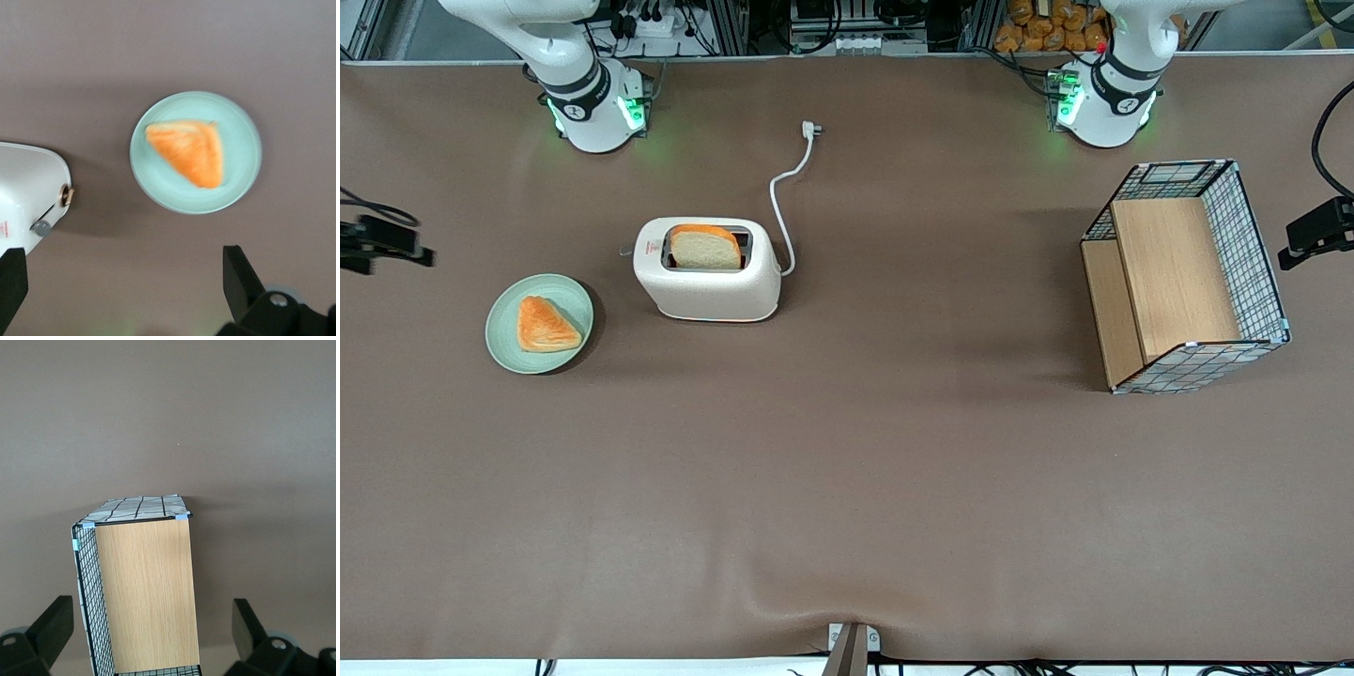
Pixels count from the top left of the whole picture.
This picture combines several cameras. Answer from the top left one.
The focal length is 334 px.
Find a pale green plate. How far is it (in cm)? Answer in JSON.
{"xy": [240, 181], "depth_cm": 53.4}
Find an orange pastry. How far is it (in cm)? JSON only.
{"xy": [187, 149], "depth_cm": 50.1}
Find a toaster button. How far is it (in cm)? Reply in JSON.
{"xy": [41, 227], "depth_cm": 45.6}
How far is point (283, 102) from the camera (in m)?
0.502
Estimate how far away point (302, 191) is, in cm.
53.0
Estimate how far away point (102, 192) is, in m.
0.591
